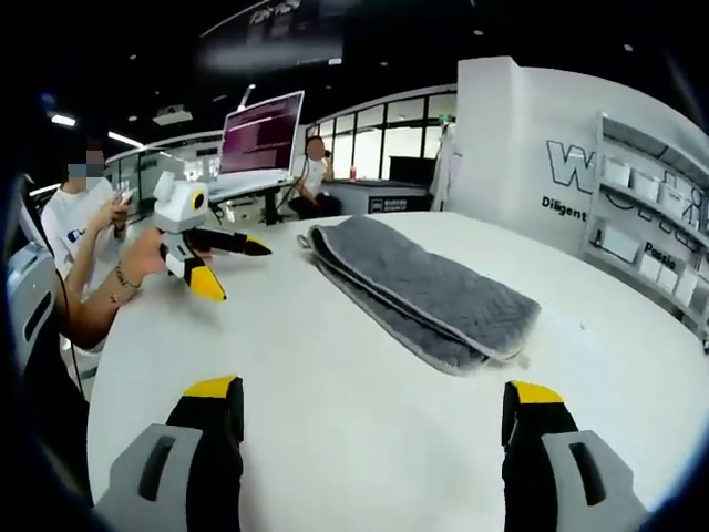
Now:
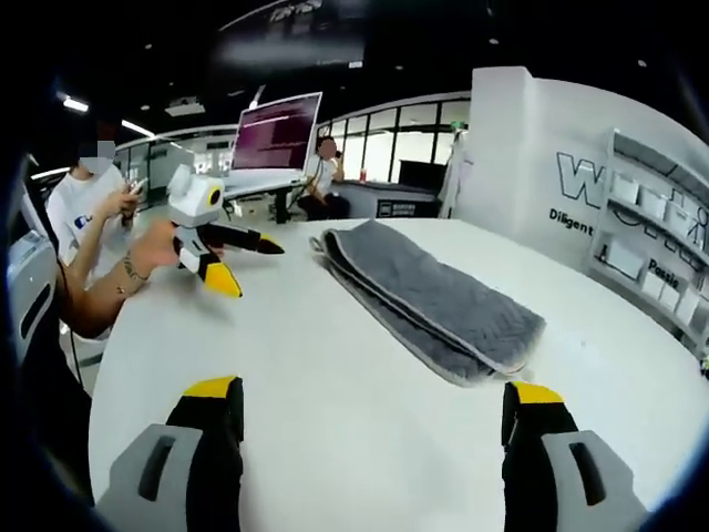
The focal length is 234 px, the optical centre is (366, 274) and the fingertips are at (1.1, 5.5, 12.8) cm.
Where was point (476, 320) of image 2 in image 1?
[467, 307]
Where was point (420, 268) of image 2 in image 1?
[409, 259]
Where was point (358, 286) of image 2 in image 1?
[346, 280]
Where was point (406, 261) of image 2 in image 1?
[393, 252]
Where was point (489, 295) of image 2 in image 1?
[478, 281]
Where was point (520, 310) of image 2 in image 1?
[513, 296]
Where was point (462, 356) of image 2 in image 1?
[453, 344]
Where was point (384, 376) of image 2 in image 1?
[373, 367]
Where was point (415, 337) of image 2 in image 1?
[404, 327]
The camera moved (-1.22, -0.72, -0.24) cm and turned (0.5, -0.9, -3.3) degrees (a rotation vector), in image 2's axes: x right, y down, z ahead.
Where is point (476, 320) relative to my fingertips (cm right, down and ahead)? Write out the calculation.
Match in image 1: (467, 307)
Lens distortion: small
Without the rotation = (467, 307) rotated by (-0.5, 0.9, 3.3) degrees = (469, 315)
Shift in x = 469 - 476 = -7 px, too small to triangulate
Estimated depth ~ 24.6 cm
Right of the camera ~ 12.8 cm
Down from the camera ~ 5.4 cm
Offset = (right, down, depth) - fingertips = (12.8, 5.4, 24.6) - (1.1, 5.5, 12.8) = (11.7, -0.1, 11.8) cm
Is that point where the fingertips would close? no
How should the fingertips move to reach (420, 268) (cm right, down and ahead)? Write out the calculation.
Match in image 1: (409, 259)
Lens distortion: small
Without the rotation = (409, 259) rotated by (-0.5, 0.9, 3.3) degrees = (414, 264)
Shift in x = 414 - 420 = -6 px, too small to triangulate
Estimated depth ~ 34.4 cm
Right of the camera = (x - centre x) * depth / focal length = (420 - 366) * 34.4 / 234 = 7.9 cm
Down from the camera = (y - centre y) * depth / focal length = (268 - 274) * 34.4 / 234 = -0.9 cm
Offset = (right, down, depth) - fingertips = (7.9, -0.9, 34.4) - (1.1, 5.5, 12.8) = (6.8, -6.4, 21.6) cm
Is that point where the fingertips would close? no
